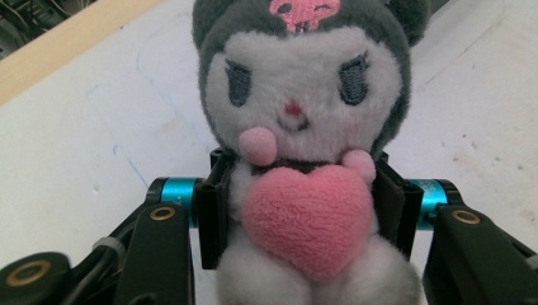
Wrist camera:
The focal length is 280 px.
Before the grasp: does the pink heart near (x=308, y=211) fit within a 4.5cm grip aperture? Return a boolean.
true
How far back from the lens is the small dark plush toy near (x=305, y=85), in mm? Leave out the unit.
59
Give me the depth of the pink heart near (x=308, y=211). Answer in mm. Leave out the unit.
53
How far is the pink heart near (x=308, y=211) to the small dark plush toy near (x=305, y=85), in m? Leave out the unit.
0.026
